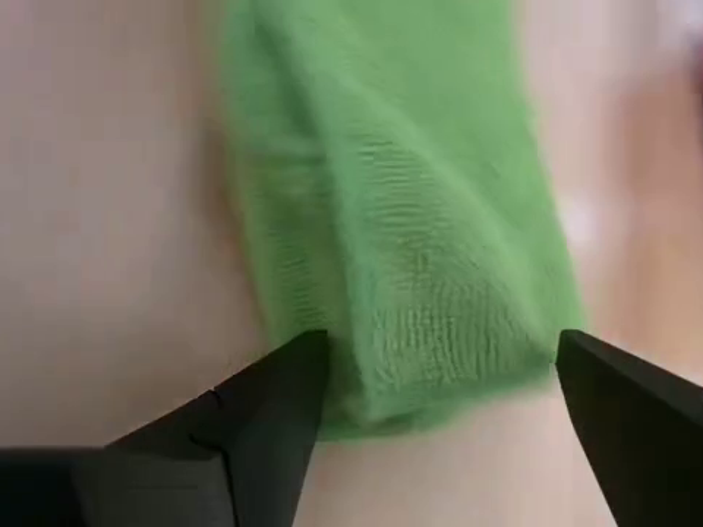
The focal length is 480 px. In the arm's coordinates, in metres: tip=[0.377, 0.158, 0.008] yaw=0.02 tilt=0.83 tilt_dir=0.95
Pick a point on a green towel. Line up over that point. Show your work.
Green towel: at (406, 248)
Going straight down, the gripper lands at: (390, 355)
Error right in the picture ≈ -0.002 m
Error up in the picture ≈ 0.027 m
Picture right, in the arm's axes = (cos(yaw), sin(yaw)) = (cos(0.02), sin(0.02)) = (1.000, 0.020)
Picture up, in the arm's axes = (-sin(yaw), cos(yaw)) = (-0.020, 1.000)
Move = error right × picture right + error up × picture up = -0.002 × (1.000, 0.020) + 0.027 × (-0.020, 1.000) = (-0.003, 0.027) m
New position = tip + move = (0.377, 0.158) + (-0.003, 0.027) = (0.374, 0.185) m
Length of the move = √((-0.003)² + 0.027²) = 0.027 m
Lined up already (within 0.02 m)? 0.027 ≥ 0.02, so no
